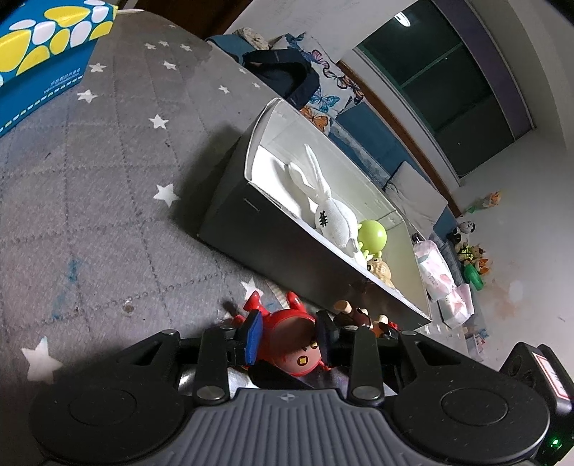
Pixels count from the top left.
Distance of pixel (85, 267) from the lens? ~128 millimetres
Which is closer to where the photo was taken from, the white rabbit at (327, 212) or the round red toy at (292, 342)? the round red toy
The open box at (273, 237) vs the tan toy at (380, 269): is the first one farther from the camera? Reply YES or NO. NO
Camera-to-pixel (426, 74) range? ~1961 millimetres
Camera-wise, pixel (298, 37) or pixel (60, 270), which is closer? pixel (60, 270)
